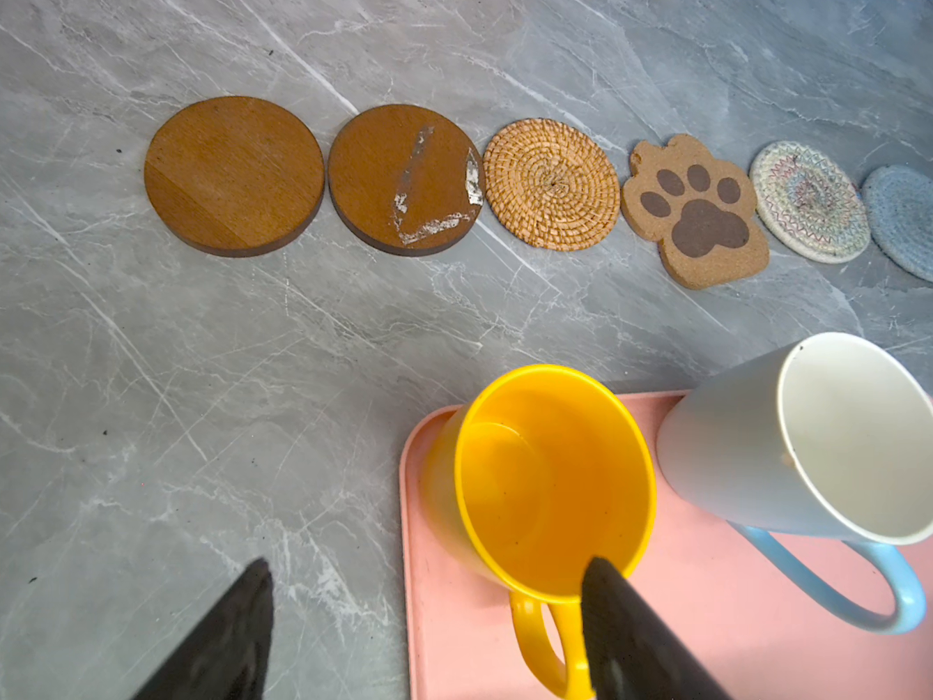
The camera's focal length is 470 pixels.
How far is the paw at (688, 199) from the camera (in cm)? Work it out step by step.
True size: about 12.0 cm
Edges: (673, 137), (709, 285)
Apparent size = sqrt((709 - 673)^2 + (285 - 137)^2) = 152 px
Distance = focal length * true size / apparent size = 470 * 12.0 / 152 = 37.1 cm
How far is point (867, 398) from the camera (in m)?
0.23
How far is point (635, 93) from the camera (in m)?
0.40
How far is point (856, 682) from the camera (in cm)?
26.7
